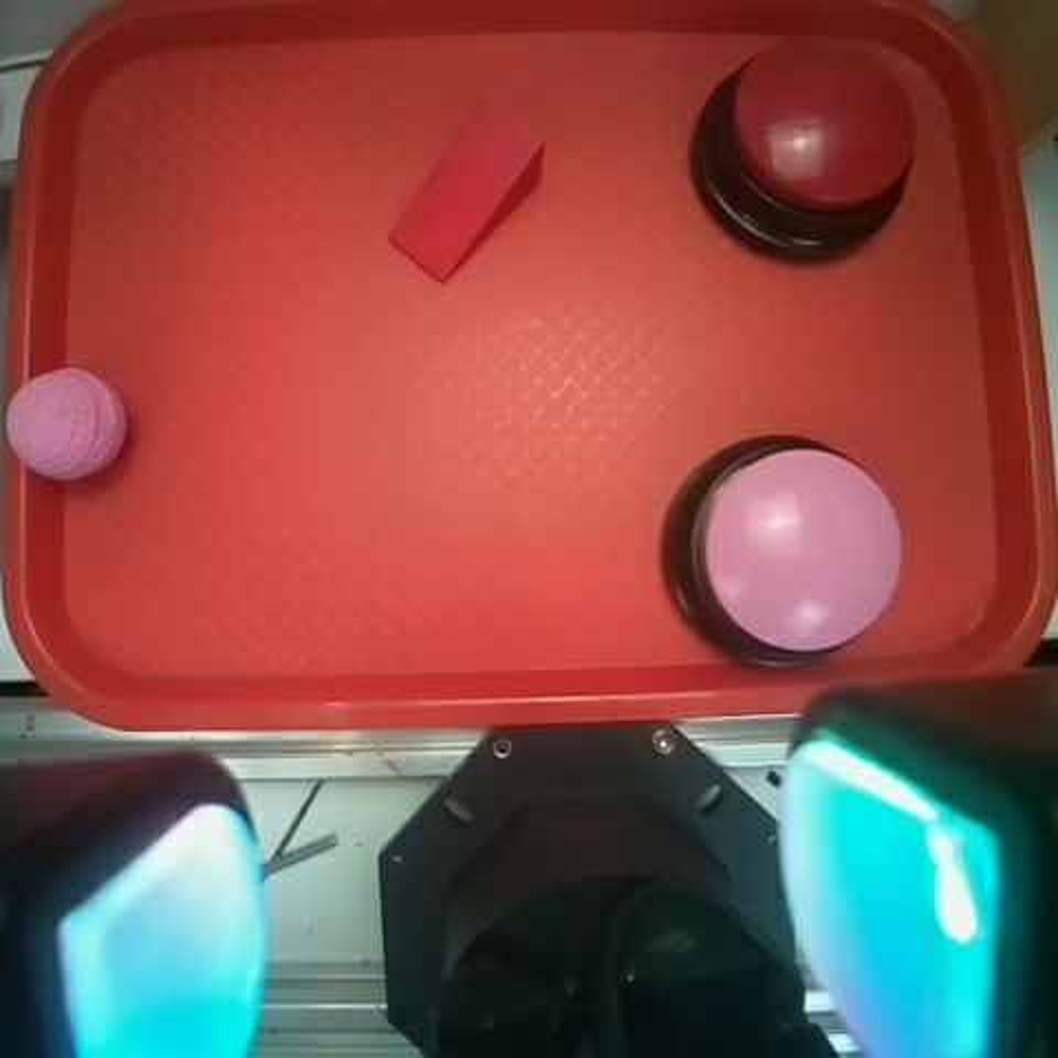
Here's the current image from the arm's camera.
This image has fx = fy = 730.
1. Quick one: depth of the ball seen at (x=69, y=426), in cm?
26.1 centimeters
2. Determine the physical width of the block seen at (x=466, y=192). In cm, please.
3.3 centimeters
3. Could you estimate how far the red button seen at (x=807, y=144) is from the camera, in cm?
26.1 centimeters
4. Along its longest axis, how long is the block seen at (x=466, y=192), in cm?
6.6 centimeters
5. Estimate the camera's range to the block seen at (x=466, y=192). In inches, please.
11.0 inches
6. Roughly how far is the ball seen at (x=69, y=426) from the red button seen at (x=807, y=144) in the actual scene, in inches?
11.5 inches
